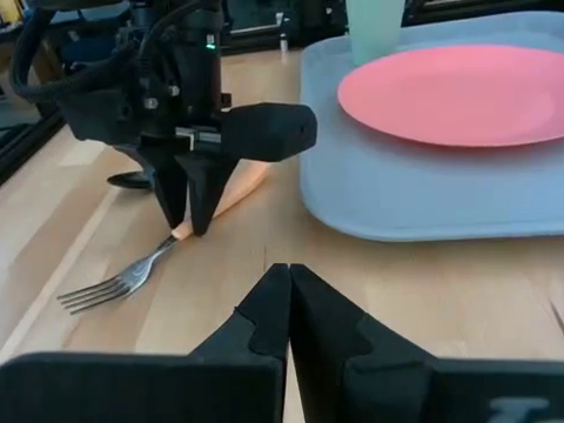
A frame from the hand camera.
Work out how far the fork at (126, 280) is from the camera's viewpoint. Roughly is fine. 11 inches
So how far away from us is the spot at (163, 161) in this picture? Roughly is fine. 11 inches
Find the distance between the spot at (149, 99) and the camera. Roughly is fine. 8 inches
